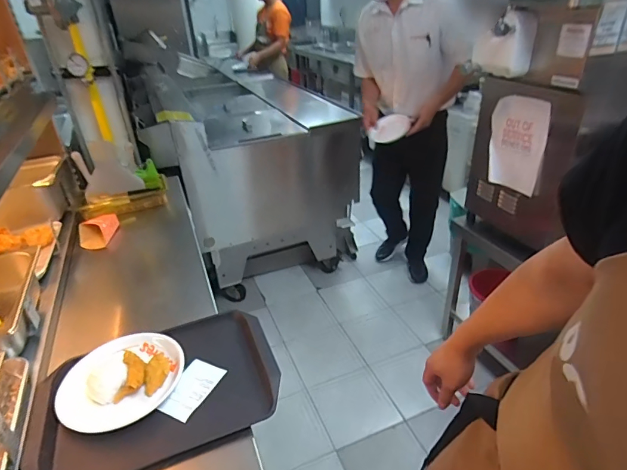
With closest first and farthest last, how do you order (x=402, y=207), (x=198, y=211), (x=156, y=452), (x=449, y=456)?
1. (x=449, y=456)
2. (x=156, y=452)
3. (x=198, y=211)
4. (x=402, y=207)

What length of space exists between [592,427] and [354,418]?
58.01 inches

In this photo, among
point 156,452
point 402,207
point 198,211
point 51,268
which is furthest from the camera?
point 402,207

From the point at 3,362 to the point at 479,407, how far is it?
0.819m

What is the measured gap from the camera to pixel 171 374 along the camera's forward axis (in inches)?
30.84

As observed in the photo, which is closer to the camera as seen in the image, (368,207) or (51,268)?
(51,268)

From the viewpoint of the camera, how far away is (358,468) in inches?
57.72

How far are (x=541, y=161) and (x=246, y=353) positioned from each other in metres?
1.098

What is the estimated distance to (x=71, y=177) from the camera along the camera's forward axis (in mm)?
1498

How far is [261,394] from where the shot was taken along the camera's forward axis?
738 millimetres

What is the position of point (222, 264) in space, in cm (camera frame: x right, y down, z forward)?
(-47.8, 15.5, 214.0)

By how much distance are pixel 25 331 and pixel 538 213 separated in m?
1.559

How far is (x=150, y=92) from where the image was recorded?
2.543 metres

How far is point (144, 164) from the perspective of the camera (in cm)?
161.7

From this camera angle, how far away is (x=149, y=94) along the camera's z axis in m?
2.551

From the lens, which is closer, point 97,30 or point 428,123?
point 97,30

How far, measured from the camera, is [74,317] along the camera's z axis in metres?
1.238

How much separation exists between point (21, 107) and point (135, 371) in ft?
3.749

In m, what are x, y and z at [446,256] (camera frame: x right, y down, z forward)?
(0.866, 0.142, 2.659)

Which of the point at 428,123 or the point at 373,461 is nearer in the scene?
the point at 373,461

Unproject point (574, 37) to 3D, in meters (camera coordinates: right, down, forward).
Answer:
(0.703, -0.530, 1.098)

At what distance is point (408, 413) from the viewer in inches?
64.91

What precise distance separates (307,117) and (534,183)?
1.652m
